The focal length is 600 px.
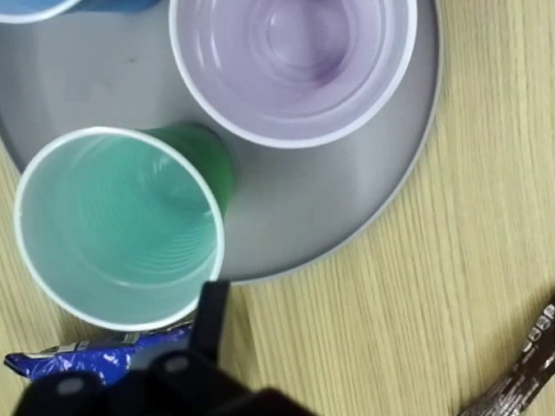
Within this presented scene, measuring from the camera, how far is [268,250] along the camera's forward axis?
0.375 metres

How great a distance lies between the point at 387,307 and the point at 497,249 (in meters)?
0.075

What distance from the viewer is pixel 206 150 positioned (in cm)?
31.2

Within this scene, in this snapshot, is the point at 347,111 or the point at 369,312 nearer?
the point at 347,111

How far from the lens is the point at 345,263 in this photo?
37.4 centimetres

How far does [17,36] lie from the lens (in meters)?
0.357

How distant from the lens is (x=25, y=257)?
0.877ft

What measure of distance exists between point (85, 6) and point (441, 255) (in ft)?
0.782

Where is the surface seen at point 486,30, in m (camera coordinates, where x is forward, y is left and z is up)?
(0.333, -0.113, 0.096)

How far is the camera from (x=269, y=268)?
1.238 ft

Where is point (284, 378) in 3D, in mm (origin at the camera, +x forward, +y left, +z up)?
(400, -5, -115)

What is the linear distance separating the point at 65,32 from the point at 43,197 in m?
0.136

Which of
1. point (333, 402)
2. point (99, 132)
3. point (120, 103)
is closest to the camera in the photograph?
point (99, 132)

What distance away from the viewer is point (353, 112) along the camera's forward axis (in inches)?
12.61

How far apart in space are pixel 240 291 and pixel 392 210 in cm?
11.0

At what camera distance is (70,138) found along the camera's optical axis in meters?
0.245

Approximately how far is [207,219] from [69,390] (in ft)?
0.817

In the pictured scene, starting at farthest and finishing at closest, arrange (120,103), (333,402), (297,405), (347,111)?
(333,402) → (120,103) → (347,111) → (297,405)

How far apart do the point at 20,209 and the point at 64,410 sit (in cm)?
18.0

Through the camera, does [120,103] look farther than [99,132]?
Yes

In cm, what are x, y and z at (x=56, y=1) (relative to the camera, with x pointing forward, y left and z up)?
(27.7, 9.9, 9.3)

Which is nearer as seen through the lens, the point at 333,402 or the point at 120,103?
the point at 120,103

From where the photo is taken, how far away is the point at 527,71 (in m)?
0.335
